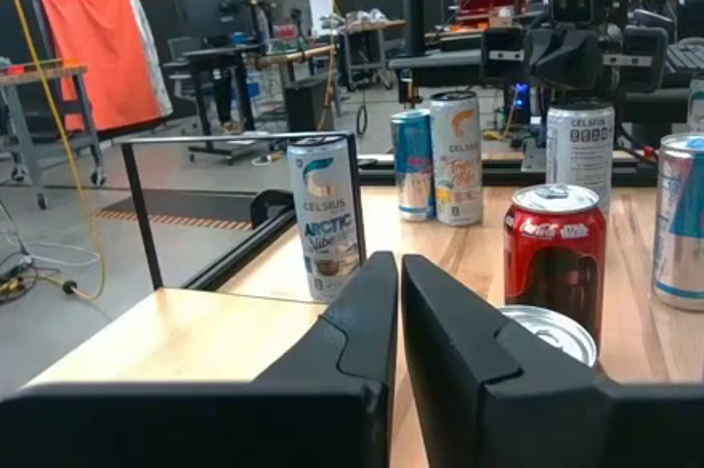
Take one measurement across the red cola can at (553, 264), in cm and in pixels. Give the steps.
Real size ≈ 6.0 cm
Edge pixels: (505, 264), (603, 264)
Size in pixels = 603 - 505 = 98 px
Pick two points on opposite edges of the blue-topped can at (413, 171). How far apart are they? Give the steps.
Real size ≈ 13.6 cm
Edge pixels: (410, 111), (416, 220)
Size in pixels = √((416 - 410)² + (220 - 111)²) = 109 px
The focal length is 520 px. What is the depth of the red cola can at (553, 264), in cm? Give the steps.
Depth = focal length · real size / size in pixels = 520 · 6.0 / 98 = 31.8 cm
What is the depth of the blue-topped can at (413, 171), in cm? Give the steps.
Depth = focal length · real size / size in pixels = 520 · 13.6 / 109 = 64.9 cm
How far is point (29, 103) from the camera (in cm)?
435.9
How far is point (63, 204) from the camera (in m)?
3.93
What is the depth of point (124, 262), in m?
2.81
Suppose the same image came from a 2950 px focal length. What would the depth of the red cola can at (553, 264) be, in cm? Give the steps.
Depth = focal length · real size / size in pixels = 2950 · 6.0 / 98 = 180.6 cm
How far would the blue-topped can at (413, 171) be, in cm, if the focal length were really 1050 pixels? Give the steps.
Depth = focal length · real size / size in pixels = 1050 · 13.6 / 109 = 131.0 cm
